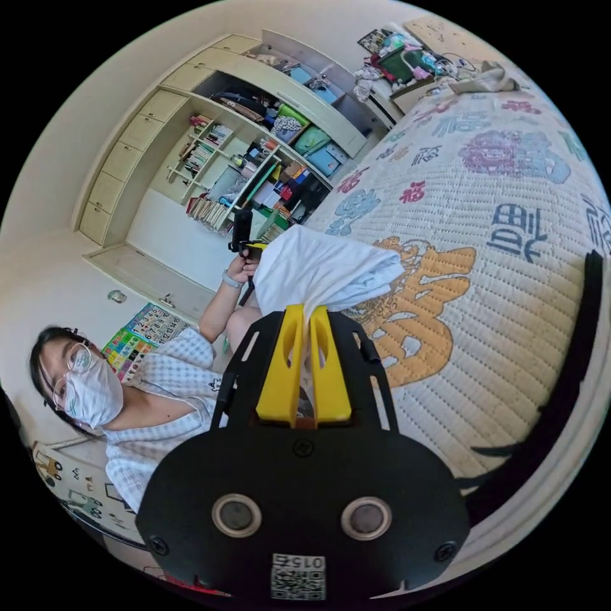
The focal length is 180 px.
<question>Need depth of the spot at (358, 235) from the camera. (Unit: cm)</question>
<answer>29.3</answer>
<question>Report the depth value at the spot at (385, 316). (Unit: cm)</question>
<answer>18.2</answer>
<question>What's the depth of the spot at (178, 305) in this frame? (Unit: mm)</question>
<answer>1810</answer>
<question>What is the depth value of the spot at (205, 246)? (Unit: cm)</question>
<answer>233.6</answer>
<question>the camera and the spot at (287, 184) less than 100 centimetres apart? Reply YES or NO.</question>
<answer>NO</answer>
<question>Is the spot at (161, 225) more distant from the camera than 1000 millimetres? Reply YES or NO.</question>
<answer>YES</answer>
